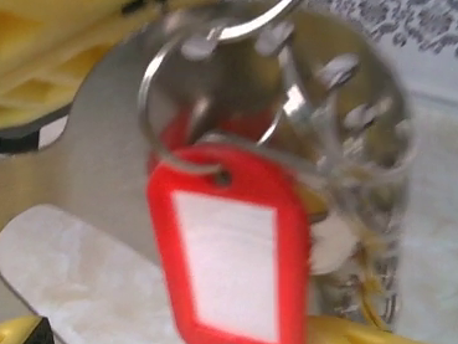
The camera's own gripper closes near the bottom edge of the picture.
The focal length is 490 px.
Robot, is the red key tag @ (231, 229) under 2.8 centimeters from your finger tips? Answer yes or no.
no
